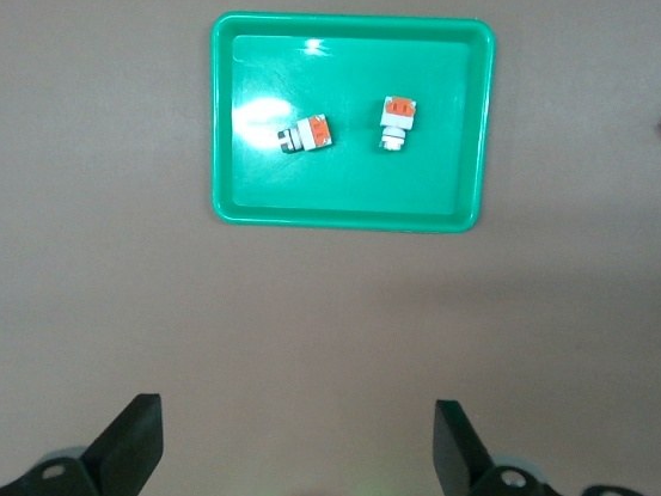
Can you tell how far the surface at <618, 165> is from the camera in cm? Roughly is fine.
59
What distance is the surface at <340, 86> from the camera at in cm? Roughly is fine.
58
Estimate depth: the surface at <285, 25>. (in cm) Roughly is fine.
55
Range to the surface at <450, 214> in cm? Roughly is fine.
60
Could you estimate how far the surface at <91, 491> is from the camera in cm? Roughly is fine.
10
